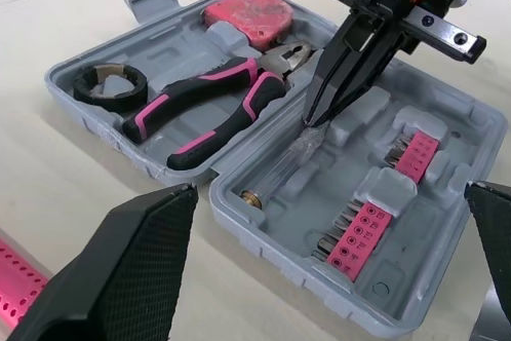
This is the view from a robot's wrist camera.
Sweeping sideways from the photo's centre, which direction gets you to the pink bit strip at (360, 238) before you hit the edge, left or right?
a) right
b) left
a
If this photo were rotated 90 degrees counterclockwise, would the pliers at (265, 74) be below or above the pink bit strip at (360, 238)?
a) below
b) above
a
